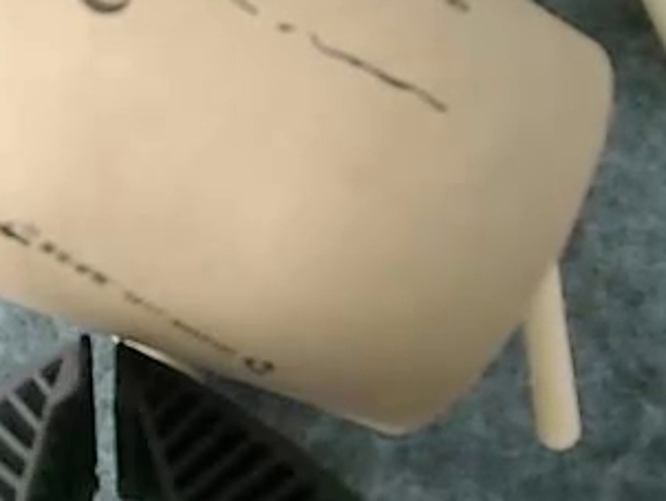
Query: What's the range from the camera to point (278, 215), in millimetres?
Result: It's about 96 mm away.
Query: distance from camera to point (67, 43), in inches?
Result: That's 3.5 in.
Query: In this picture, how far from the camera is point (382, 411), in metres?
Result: Estimated at 0.113 m.
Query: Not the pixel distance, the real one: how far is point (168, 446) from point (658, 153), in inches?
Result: Approximately 3.2 in.
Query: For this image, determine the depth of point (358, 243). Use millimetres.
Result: Point (358, 243) sits about 98 mm away.
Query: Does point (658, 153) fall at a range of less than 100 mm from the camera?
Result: no
